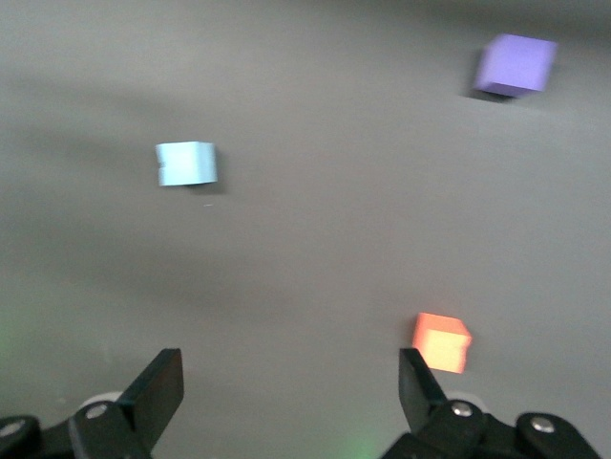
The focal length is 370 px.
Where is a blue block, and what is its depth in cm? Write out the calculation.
Pixel: (187, 163)
Edge pixels: (160, 165), (215, 160)
Size in pixels = √((215 - 160)² + (165 - 160)²) = 55 px
Actual size ≈ 8.3 cm
Distance = focal length · actual size / size in pixels = 370 · 8.3 / 55 = 55.8 cm
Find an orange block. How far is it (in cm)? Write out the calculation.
Pixel: (442, 338)
Edge pixels: (413, 337), (467, 347)
Size in pixels = √((467 - 413)² + (347 - 337)²) = 55 px
Actual size ≈ 8.3 cm
Distance = focal length · actual size / size in pixels = 370 · 8.3 / 55 = 55.8 cm
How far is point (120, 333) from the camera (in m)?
0.690
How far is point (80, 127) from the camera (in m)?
0.622
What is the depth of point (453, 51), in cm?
53.2
